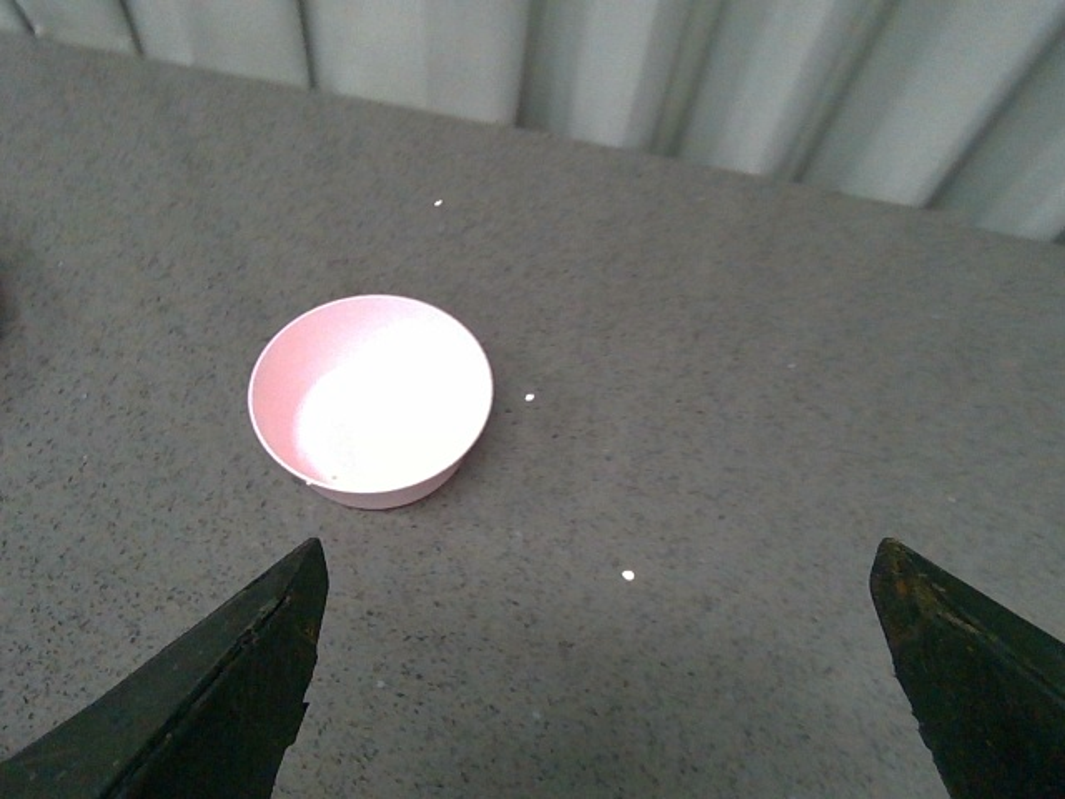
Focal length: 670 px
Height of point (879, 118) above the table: 0.045 m
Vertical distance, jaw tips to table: 0.227 m
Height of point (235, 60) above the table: 0.015 m
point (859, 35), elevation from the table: 0.099 m
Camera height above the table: 0.321 m
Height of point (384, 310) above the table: 0.040 m
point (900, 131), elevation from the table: 0.044 m
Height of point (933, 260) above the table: 0.000 m
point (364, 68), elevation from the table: 0.022 m
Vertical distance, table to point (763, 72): 0.070 m
